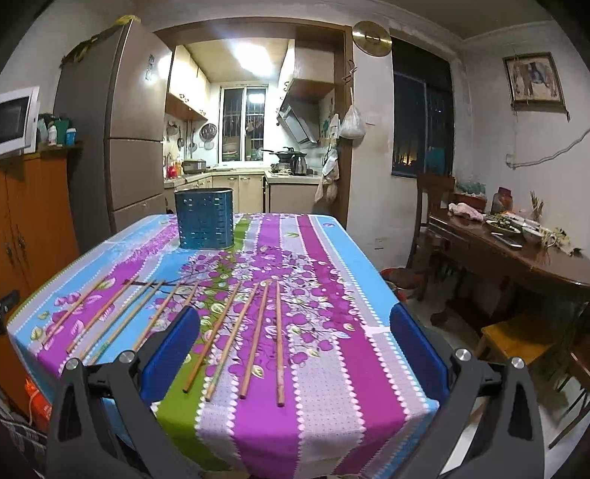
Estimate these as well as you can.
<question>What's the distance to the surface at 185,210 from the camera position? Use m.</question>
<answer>~0.507m</answer>
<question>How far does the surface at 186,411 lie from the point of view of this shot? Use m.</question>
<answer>~0.159m</answer>
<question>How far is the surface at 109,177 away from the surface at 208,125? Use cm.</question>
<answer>~292.2cm</answer>
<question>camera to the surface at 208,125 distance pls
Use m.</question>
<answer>~3.204m</answer>
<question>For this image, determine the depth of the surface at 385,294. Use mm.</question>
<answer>~381mm</answer>
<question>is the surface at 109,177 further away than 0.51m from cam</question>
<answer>Yes</answer>
